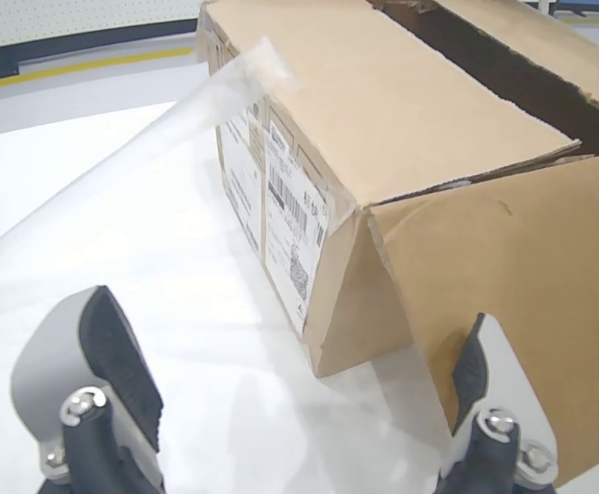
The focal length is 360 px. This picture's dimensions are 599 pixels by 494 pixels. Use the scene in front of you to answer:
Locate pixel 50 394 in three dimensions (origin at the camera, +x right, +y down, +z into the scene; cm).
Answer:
(-5.9, 3.5, 7.7)

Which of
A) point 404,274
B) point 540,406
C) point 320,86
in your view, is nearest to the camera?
point 540,406

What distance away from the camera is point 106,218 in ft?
1.15

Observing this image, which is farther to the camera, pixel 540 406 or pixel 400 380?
pixel 400 380

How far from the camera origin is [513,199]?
5.76 inches

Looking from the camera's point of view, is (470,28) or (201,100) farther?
(470,28)

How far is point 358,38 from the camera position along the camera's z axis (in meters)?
0.24

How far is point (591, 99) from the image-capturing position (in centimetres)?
22.1

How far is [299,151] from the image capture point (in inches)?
7.11

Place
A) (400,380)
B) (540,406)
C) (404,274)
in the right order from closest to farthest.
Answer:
(540,406) < (404,274) < (400,380)

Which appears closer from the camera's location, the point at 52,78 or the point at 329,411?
the point at 329,411

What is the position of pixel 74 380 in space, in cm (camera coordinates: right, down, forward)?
(-5.4, 3.1, 7.9)

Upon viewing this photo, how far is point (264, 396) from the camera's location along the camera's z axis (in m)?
0.24

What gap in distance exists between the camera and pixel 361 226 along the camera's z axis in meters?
0.15

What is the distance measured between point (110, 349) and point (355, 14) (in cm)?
27.8

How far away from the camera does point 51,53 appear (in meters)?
2.01

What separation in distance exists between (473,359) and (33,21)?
2.58 meters

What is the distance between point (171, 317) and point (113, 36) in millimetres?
2412

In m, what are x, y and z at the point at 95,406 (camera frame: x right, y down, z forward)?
(-0.046, 0.036, 0.075)

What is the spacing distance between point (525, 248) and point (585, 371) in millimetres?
61

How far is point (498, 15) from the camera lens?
1.046ft

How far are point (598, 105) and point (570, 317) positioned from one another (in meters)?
0.15

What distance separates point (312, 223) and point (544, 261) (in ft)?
0.34
